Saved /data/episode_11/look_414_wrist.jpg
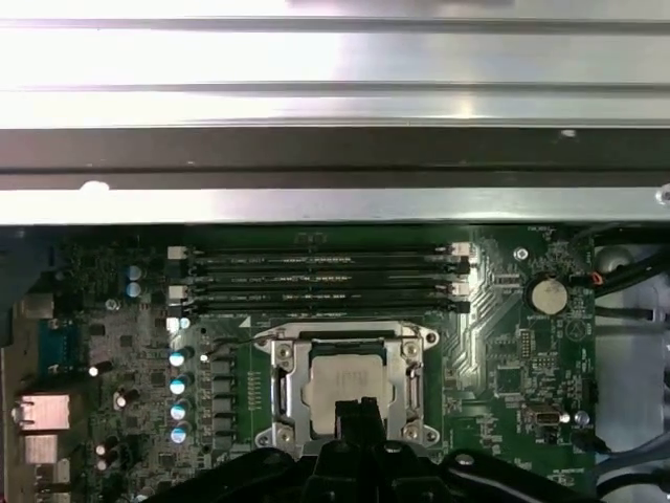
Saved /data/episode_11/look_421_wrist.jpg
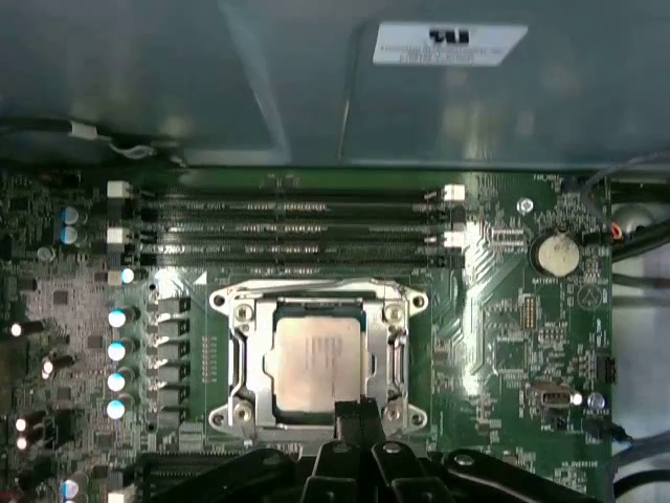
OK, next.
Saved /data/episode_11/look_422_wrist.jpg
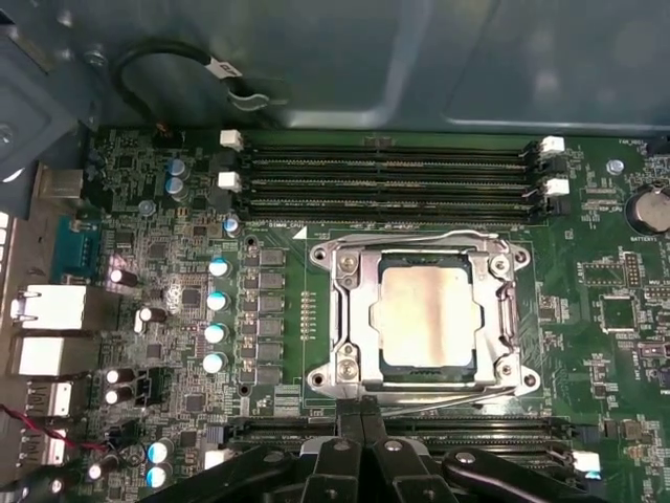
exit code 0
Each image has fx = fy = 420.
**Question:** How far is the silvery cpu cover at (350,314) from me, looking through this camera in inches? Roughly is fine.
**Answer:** 7 inches

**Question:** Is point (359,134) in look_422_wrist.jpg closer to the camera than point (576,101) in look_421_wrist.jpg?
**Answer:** No

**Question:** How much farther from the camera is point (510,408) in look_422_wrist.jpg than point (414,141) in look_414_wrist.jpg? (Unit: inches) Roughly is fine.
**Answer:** 4 inches

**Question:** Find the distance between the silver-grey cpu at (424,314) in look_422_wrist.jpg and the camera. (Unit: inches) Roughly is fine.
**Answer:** 7 inches

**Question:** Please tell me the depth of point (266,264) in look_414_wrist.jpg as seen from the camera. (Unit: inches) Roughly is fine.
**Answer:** 9 inches

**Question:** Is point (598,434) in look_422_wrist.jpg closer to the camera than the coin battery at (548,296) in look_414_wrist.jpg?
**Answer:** Yes

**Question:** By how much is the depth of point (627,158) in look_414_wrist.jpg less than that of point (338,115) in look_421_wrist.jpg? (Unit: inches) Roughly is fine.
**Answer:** 2 inches

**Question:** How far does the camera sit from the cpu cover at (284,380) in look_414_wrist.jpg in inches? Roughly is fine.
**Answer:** 9 inches

